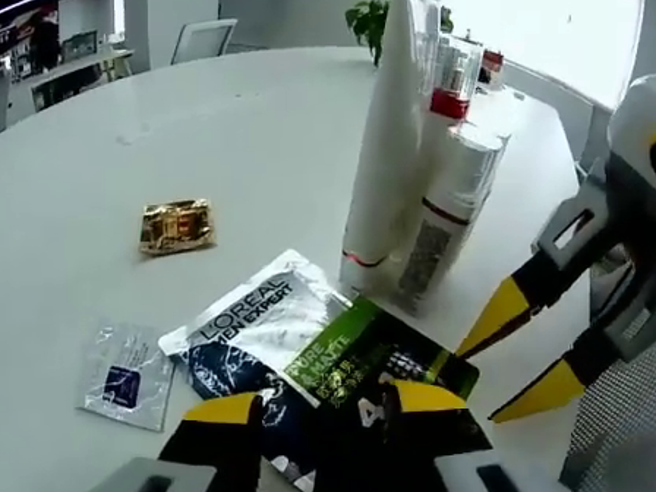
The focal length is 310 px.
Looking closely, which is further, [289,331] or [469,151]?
[289,331]

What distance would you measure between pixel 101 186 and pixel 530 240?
0.469 metres

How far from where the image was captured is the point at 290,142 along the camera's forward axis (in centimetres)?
37.1

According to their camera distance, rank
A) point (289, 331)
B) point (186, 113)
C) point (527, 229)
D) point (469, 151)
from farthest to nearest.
point (186, 113)
point (527, 229)
point (289, 331)
point (469, 151)

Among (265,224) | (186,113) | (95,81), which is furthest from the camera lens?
(95,81)

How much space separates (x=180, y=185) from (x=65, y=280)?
15.0 cm

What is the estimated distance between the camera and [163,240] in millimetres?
222

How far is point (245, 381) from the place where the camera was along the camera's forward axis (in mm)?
151

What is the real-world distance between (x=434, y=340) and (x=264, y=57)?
104.2 centimetres

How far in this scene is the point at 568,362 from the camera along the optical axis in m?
0.100

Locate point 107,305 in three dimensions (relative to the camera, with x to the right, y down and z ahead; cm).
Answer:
(-15.2, 4.1, 17.1)

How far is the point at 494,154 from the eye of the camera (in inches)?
4.98

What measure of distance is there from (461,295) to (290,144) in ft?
0.877

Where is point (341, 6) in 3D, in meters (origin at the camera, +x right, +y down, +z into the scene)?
(0.131, -2.018, 2.042)

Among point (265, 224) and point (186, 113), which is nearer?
point (265, 224)

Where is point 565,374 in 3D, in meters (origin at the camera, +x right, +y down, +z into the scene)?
(0.106, 0.057, 0.098)

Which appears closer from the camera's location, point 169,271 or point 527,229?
point 169,271

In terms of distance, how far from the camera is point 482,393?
15.8 centimetres

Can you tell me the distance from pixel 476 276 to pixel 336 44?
271.2 centimetres

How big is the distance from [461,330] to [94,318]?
0.825 feet

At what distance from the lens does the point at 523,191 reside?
1.197ft

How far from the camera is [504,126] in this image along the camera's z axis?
0.611 m

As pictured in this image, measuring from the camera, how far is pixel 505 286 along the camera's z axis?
135 mm
